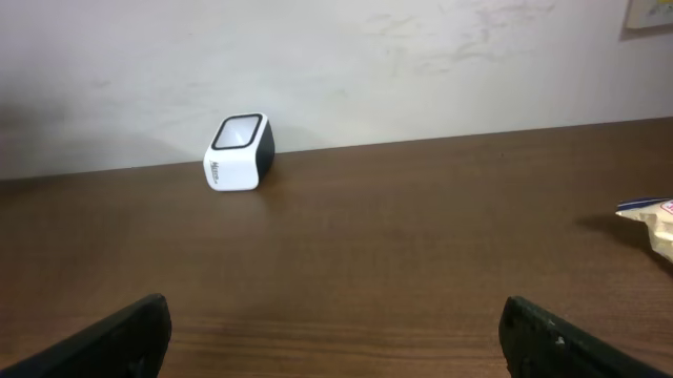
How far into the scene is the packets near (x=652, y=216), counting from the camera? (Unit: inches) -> 11.9in.
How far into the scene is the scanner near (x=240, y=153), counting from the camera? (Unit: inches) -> 20.3in.
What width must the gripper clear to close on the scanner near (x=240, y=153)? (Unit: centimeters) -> 11.5cm.
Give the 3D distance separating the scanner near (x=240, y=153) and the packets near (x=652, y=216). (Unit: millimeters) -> 482mm.
